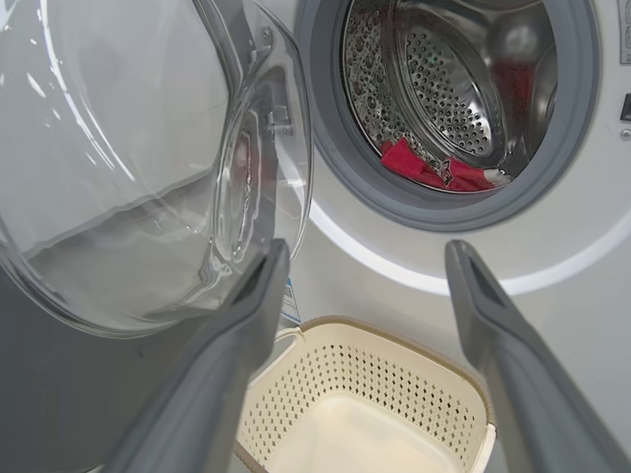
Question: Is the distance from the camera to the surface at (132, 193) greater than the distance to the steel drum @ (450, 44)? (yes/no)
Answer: No.

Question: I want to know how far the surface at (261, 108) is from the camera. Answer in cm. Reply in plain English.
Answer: About 29.4 centimetres.

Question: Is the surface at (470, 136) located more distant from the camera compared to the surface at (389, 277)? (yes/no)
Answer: Yes.

